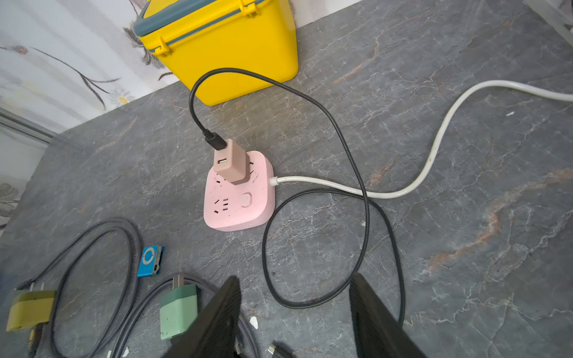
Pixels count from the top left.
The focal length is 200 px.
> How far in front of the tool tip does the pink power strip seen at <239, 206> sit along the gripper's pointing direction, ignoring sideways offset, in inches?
approx. 6.1 in
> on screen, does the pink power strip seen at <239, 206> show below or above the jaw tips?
above
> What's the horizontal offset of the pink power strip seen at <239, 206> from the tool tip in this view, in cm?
left 6.8 cm
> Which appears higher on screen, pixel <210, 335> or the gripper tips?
the gripper tips
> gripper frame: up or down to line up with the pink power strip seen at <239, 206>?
down
